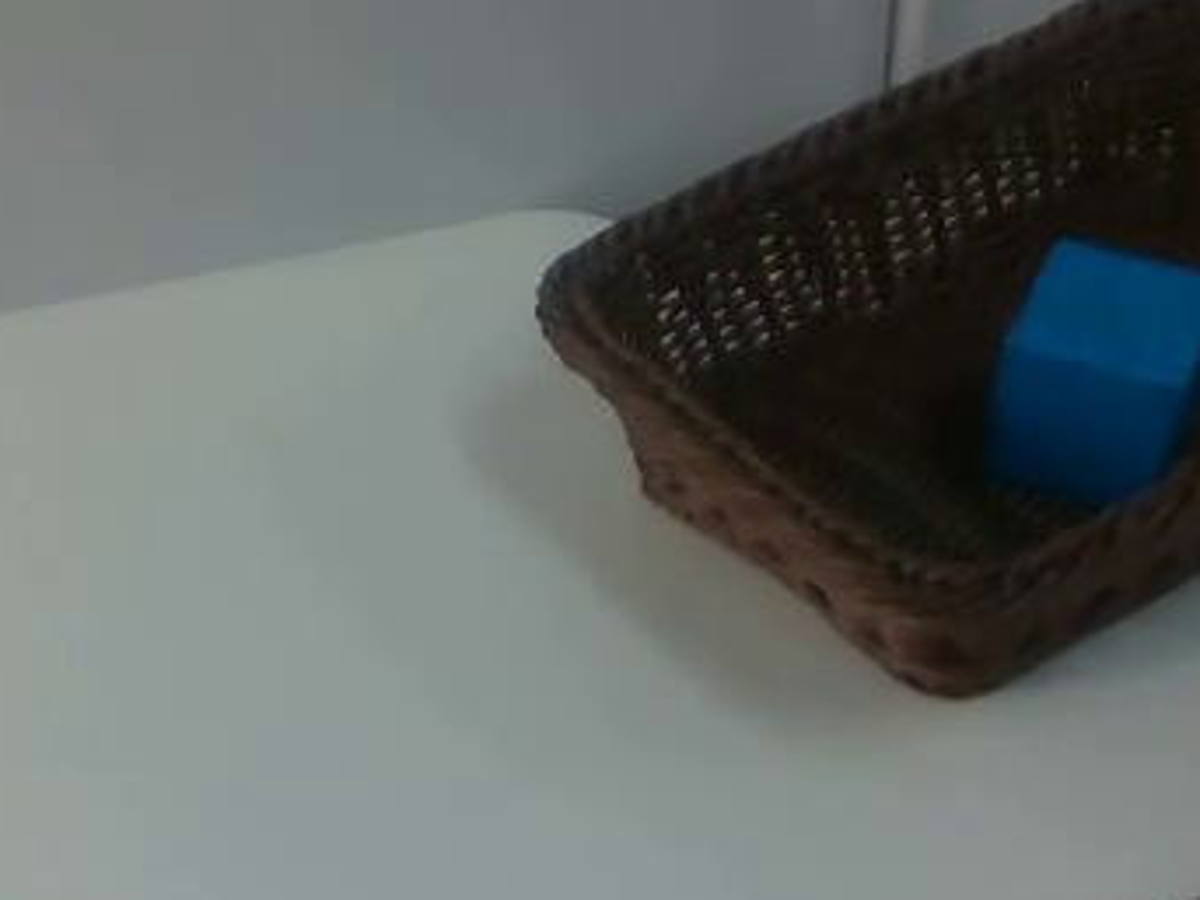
Q1. Grasp planning: width of the blue cube?
A1. 52 mm

Q2. From this vantage point, how far off is the bare table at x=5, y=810?
A2. 598 mm

